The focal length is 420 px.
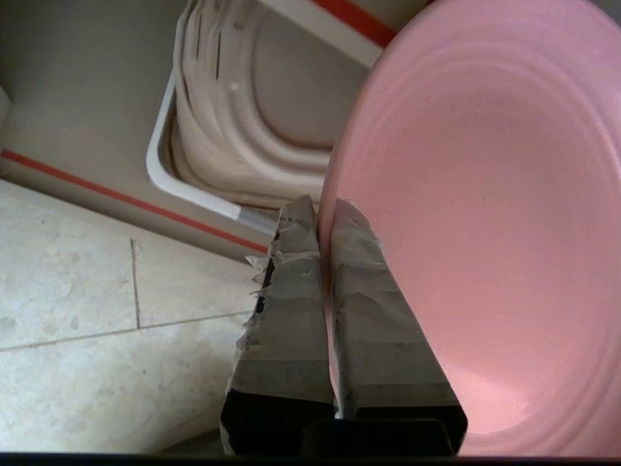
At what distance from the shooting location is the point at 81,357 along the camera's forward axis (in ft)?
1.808

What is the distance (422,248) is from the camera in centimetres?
16.9

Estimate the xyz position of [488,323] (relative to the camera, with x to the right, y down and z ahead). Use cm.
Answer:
(7.8, 3.9, 18.7)

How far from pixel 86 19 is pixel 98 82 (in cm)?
7.2

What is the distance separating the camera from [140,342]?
0.586 metres

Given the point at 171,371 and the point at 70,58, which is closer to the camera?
the point at 70,58

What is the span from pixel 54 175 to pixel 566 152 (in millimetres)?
503

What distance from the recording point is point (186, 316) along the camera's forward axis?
61.5 cm

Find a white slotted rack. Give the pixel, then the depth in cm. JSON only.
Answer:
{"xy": [233, 123], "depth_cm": 24.6}

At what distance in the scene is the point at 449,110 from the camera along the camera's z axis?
0.167 metres

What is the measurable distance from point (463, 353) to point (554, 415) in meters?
0.054

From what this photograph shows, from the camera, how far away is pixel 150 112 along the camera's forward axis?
515 mm

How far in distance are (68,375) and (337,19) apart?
580mm

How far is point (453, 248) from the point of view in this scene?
17.6 centimetres

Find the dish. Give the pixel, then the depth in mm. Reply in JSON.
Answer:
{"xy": [517, 227], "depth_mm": 190}

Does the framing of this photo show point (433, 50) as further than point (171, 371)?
No

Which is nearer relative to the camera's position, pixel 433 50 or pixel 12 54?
pixel 433 50

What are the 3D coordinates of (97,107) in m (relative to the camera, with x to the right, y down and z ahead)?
(-0.253, -0.150, 0.488)

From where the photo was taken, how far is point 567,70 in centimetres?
18.2
